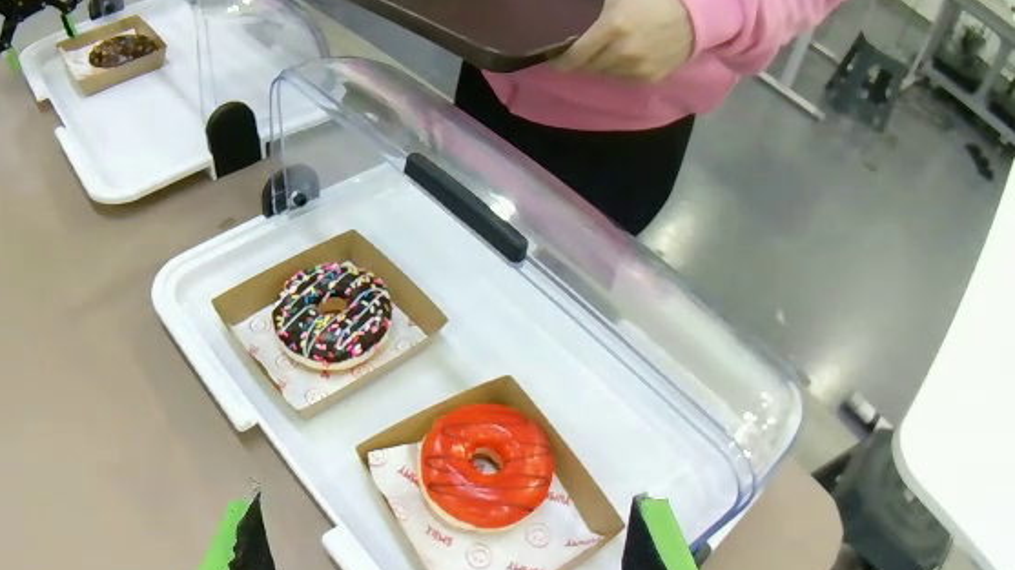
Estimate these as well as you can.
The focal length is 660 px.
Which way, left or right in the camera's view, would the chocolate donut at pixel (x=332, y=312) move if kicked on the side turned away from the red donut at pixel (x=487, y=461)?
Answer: right
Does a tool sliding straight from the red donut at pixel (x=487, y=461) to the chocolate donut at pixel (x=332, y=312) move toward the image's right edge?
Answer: no
